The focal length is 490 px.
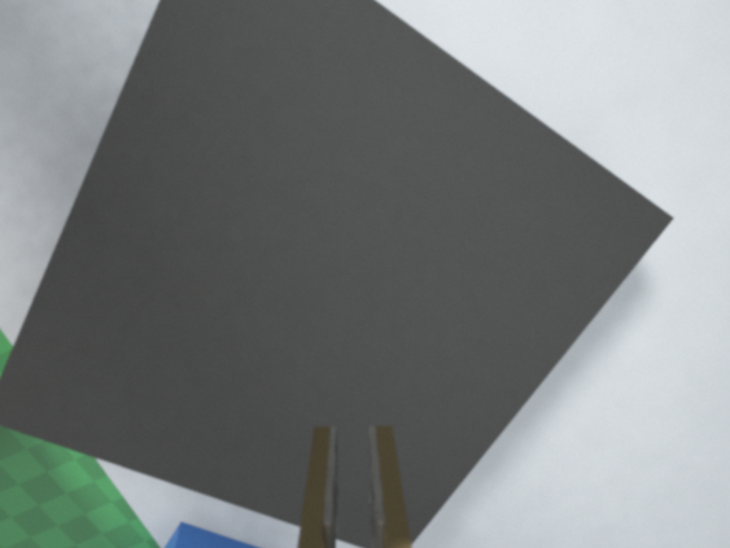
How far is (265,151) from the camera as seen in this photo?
13.9 cm

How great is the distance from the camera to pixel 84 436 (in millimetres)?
160

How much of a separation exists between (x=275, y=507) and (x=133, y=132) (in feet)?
0.460

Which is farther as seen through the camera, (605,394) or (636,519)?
(636,519)

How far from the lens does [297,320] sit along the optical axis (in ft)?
0.520

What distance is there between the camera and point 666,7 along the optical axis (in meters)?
0.176

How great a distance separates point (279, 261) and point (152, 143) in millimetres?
48

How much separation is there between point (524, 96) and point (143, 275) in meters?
0.142

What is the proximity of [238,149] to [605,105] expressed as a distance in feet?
0.440

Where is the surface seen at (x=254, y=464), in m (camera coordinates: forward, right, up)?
(0.175, -0.040, -0.069)

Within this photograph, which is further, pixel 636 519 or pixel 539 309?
pixel 636 519

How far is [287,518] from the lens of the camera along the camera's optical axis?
7.35 inches

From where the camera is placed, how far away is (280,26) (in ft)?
0.423

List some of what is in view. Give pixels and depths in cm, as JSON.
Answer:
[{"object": "box", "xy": [312, 253], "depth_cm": 15.1}]

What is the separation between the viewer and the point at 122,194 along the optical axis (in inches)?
5.36

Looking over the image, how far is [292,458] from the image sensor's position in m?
0.177

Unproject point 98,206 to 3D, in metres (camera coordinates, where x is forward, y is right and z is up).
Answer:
(0.136, -0.075, 0.019)

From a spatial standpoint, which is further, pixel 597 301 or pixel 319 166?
pixel 597 301
